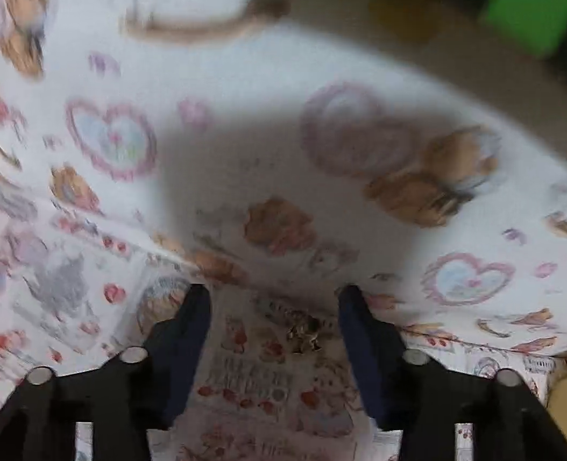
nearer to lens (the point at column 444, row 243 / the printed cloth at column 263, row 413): the point at column 444, row 243
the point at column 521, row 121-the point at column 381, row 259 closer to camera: the point at column 521, row 121
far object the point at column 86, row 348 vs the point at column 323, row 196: the point at column 86, row 348
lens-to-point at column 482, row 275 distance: 4 inches
